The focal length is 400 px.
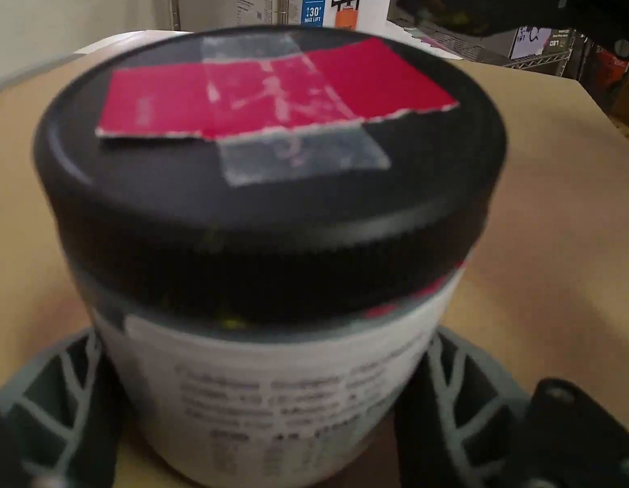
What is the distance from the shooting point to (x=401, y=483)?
9.5 cm

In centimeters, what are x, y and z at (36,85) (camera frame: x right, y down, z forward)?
(-20.9, -11.9, 25.6)

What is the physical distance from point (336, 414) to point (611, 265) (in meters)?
0.159

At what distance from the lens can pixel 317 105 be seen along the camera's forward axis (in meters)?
0.063

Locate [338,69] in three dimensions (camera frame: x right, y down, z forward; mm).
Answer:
(5, -33, 73)

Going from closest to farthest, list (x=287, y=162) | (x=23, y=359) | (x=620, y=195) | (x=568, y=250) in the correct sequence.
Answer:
(x=287, y=162)
(x=23, y=359)
(x=568, y=250)
(x=620, y=195)

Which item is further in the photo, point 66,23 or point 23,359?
point 66,23

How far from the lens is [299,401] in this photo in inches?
2.47

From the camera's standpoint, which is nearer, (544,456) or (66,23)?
(544,456)

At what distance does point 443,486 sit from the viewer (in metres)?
0.070

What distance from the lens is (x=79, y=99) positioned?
0.060 metres

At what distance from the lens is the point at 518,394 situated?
79 mm

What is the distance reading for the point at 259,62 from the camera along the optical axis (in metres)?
0.074

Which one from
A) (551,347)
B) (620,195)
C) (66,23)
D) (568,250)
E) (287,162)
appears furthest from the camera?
(66,23)

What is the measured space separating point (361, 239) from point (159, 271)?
0.024 meters

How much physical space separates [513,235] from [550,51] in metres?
1.336

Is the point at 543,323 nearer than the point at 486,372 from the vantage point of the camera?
No

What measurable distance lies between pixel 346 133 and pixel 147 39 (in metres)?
0.401

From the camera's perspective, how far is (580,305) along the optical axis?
0.148m

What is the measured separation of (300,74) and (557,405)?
0.258 ft

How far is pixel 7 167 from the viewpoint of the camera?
0.175 meters

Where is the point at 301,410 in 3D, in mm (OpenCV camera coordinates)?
(-2, 27, 65)

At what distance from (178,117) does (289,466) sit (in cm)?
7.0
